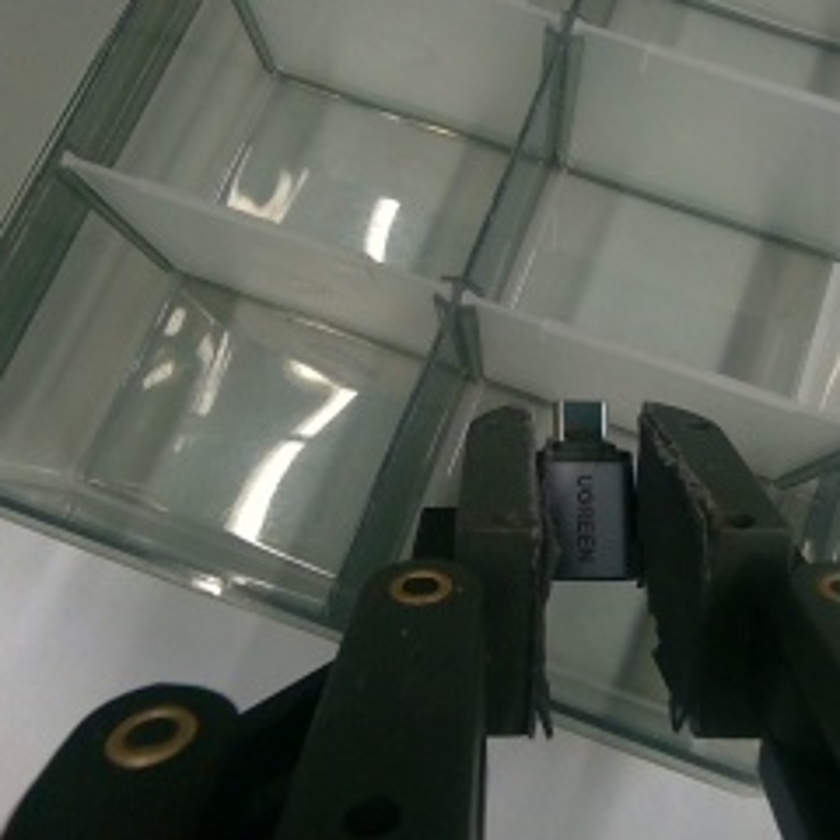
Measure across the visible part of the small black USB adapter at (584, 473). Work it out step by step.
True span: about 2.2 cm
Edges: (582, 403), (588, 578)
Span in the image = sqrt((588 - 582)^2 + (578 - 403)^2) = 175 px
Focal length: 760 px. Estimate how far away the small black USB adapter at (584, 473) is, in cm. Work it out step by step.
Distance from the camera = focal length * true span / span in the image = 760 * 2.2 / 175 = 9.6 cm
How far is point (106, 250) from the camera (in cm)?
14.1
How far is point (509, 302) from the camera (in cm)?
15.1
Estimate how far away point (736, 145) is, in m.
0.132
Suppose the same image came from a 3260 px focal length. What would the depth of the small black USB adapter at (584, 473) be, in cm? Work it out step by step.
Distance from the camera = focal length * true span / span in the image = 3260 * 2.2 / 175 = 41.0 cm
